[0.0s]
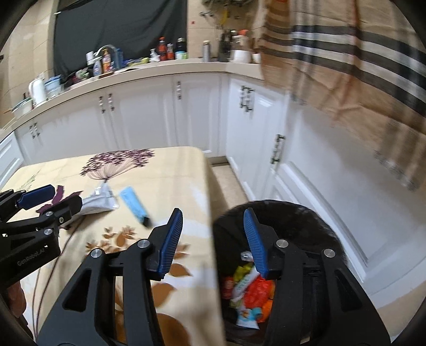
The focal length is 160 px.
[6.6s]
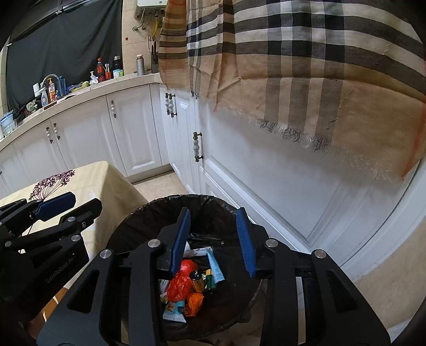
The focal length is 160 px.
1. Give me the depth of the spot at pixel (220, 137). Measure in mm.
460
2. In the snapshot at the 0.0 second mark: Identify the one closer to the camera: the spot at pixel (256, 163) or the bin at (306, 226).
bin at (306, 226)
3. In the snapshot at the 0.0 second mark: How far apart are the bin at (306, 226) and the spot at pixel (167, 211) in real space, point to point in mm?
274
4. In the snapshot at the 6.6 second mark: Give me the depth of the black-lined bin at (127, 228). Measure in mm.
275
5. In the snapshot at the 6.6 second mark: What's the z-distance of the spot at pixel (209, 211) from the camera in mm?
333
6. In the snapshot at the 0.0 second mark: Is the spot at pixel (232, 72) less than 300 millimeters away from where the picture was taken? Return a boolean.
False
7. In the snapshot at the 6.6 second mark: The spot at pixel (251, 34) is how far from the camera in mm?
169
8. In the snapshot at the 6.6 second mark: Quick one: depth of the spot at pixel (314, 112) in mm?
154
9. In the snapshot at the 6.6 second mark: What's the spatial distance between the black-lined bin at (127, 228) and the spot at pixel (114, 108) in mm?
889
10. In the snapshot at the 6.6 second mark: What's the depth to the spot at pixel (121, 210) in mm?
325
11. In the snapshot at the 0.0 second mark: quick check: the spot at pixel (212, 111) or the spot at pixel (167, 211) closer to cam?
spot at pixel (167, 211)
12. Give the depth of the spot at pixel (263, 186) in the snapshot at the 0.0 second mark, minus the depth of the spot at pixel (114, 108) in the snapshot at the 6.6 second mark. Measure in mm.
-131
